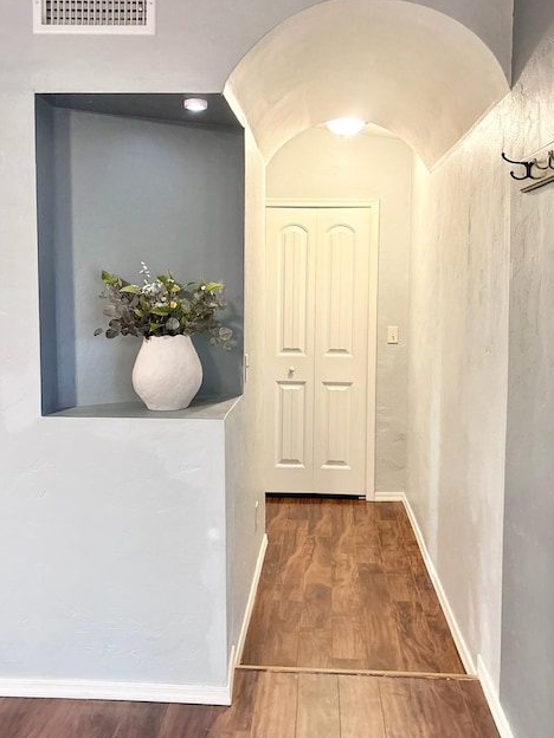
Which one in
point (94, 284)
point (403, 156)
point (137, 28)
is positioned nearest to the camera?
point (137, 28)

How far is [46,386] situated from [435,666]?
67.9 inches

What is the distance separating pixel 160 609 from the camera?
224 centimetres

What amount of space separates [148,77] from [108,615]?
1735 mm

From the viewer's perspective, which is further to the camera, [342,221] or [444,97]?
[342,221]

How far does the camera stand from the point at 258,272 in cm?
314

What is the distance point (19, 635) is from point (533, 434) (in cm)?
175

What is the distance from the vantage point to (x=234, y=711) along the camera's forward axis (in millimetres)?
2211

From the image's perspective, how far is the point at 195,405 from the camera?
2428 mm

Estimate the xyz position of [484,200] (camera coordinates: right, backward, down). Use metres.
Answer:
(0.72, -2.29, -0.59)

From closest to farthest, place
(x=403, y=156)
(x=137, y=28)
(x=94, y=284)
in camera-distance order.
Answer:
(x=137, y=28) → (x=94, y=284) → (x=403, y=156)

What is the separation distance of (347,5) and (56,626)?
2.21m

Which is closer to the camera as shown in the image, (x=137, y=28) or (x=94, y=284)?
(x=137, y=28)

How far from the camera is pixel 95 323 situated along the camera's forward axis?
96.3 inches

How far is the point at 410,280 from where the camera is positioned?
4333mm

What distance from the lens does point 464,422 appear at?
2.59 metres

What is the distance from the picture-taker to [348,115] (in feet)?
10.6

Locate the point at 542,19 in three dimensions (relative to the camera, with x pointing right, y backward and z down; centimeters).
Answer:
(70, -170, -92)

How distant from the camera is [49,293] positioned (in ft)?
7.46

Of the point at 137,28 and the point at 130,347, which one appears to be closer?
the point at 137,28

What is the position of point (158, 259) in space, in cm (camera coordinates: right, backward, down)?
(-45, -249, -41)

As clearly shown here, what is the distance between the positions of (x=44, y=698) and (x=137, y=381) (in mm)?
1080

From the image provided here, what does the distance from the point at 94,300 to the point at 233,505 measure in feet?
2.92
